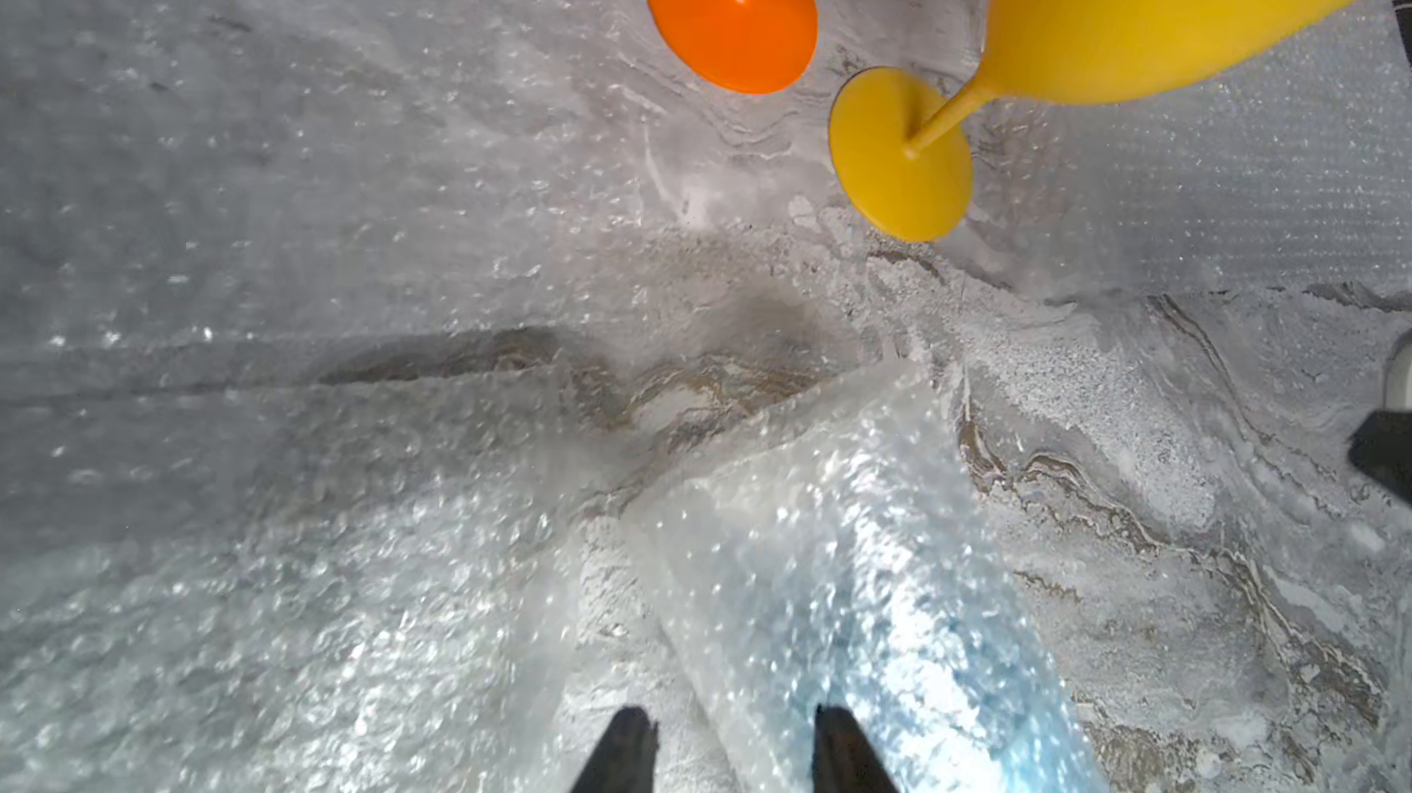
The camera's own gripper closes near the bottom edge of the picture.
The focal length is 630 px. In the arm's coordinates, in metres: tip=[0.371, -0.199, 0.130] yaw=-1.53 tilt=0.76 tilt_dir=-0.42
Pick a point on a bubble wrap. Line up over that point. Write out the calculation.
Bubble wrap: at (897, 591)
Spot straight below the gripper: (601, 641)
Gap right in the picture ≈ 0.070 m
Gap up in the picture ≈ 0.016 m
Picture right, in the arm's axes = (cos(yaw), sin(yaw)) = (cos(-1.53), sin(-1.53)) = (0.041, -0.999)
Picture up, in the arm's axes = (-sin(yaw), cos(yaw)) = (0.999, 0.041)
Move = gap right × picture right + gap up × picture up = 0.070 × (0.041, -0.999) + 0.016 × (0.999, 0.041) = (0.019, -0.069) m
Goal = tip + move = (0.371, -0.199) + (0.019, -0.069) = (0.390, -0.268) m
Length of the move = √(0.019² + (-0.069)²) = 0.072 m
Lined up already (within 0.02 m)? 0.072 ≥ 0.02, so no
